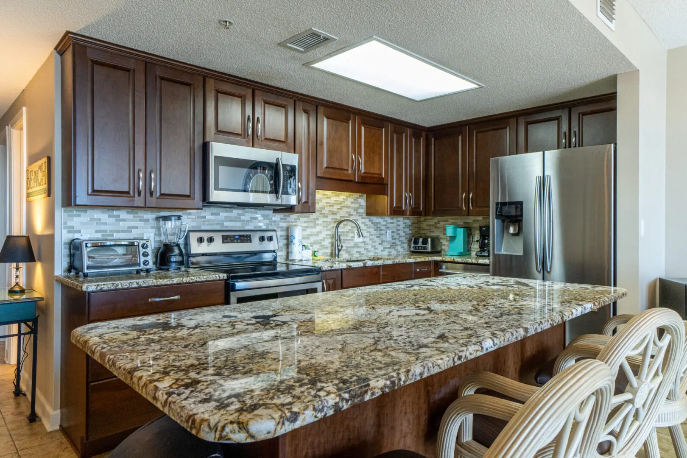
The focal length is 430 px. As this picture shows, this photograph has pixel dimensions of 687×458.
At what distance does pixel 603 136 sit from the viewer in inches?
132

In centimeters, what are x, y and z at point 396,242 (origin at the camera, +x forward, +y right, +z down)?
(467, 57, 14)

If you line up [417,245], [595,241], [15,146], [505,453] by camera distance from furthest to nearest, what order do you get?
1. [417,245]
2. [15,146]
3. [595,241]
4. [505,453]

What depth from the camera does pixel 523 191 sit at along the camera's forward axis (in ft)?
11.1

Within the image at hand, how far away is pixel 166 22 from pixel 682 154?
12.3 ft

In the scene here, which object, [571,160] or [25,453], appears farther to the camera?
[571,160]

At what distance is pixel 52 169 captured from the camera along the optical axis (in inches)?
100

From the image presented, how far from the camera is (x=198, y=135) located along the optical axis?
2.83 metres

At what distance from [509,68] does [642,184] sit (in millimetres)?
1202

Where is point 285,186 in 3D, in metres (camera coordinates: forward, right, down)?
(3.21, -0.43, -0.31)

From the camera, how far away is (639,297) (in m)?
2.87

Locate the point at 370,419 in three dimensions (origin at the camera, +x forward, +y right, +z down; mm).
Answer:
(1044, 66, 460)

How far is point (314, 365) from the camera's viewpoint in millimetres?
747

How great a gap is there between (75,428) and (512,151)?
376 cm

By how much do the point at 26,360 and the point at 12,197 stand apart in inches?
59.2

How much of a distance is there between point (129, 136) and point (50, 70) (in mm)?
639

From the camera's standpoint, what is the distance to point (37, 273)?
290 centimetres

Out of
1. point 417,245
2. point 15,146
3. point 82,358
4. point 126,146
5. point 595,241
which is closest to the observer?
point 82,358

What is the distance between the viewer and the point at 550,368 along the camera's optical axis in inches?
61.5

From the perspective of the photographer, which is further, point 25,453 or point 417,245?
point 417,245

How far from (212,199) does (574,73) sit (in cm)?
254

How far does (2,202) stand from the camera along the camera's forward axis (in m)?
4.42
